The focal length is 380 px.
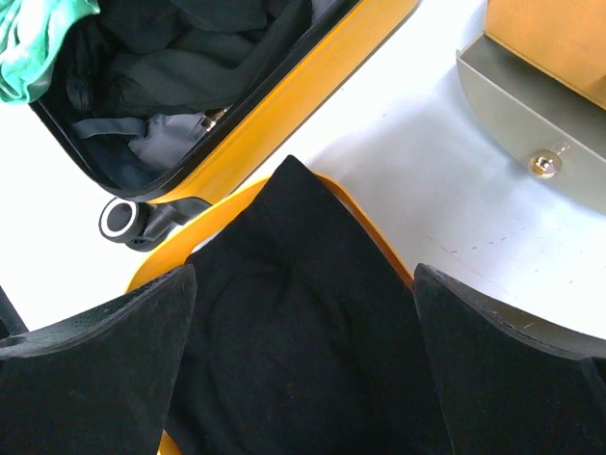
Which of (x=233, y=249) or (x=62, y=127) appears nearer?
(x=233, y=249)

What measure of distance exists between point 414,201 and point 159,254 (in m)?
0.244

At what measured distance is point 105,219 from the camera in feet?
1.328

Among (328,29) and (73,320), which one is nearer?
(73,320)

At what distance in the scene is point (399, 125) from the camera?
39.8 cm

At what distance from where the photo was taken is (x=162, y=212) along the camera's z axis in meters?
0.396

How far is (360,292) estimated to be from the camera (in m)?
0.242

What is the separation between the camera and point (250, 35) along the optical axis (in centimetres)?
38.0

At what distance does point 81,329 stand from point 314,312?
18.3cm

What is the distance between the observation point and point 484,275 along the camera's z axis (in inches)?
13.57

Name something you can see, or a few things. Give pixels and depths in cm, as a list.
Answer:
- suitcase wheel [119,219]: 40.0 cm
- black garment [303,352]: 25.2 cm

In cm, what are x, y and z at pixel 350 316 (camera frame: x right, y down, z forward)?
(3.1, 5.8, 24.5)

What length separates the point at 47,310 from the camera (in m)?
0.455

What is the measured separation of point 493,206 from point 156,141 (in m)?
0.374

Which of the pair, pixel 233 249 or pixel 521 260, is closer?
pixel 233 249

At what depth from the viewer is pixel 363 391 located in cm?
24.5

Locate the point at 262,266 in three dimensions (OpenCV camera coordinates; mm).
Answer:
(-29, 27, 271)

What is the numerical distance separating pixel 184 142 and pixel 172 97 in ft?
0.179
